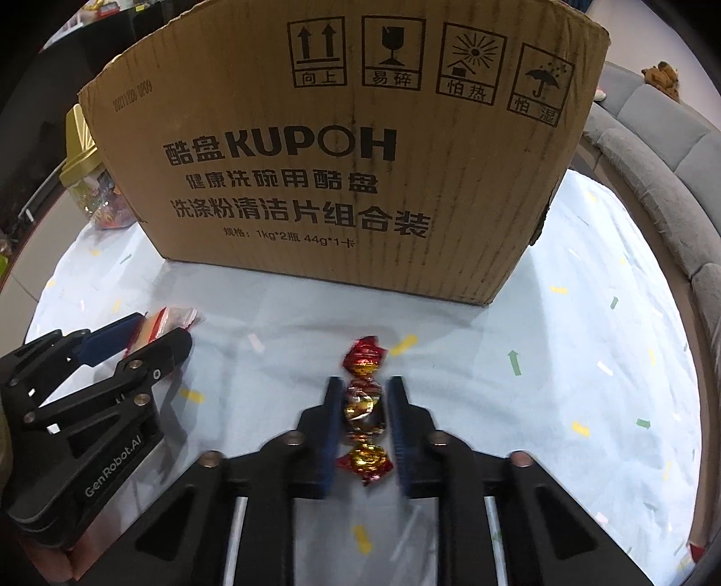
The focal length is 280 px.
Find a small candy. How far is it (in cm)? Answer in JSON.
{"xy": [364, 359], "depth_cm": 12.3}
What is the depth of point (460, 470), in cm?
6.3
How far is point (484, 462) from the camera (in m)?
0.07
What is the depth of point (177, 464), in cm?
10.2
